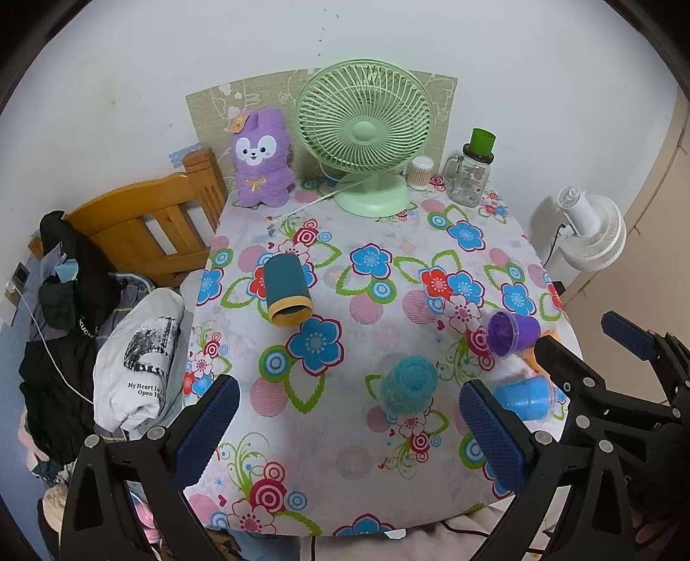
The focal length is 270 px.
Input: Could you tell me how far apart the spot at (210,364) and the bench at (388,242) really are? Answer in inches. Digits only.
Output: 15.2
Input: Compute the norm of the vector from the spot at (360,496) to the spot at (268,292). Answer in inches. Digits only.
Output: 12.4
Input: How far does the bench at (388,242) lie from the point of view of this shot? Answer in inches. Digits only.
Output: 19.6
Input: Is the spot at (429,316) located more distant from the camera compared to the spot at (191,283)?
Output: nope
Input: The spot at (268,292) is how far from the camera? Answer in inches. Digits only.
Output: 15.1
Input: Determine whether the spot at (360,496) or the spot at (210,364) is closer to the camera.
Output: spot at (360,496)
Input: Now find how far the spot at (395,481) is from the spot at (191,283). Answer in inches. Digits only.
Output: 27.2
